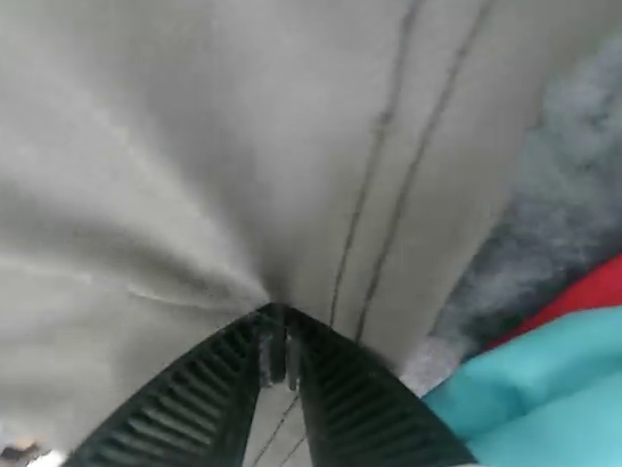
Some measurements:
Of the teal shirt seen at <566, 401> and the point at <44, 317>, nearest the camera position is the teal shirt seen at <566, 401>.
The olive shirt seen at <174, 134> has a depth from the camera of 109 mm.
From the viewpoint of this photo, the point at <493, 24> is 88 mm away.
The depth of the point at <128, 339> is 150 mm.
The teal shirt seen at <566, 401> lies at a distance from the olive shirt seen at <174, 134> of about 94 mm.
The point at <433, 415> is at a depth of 93 mm.
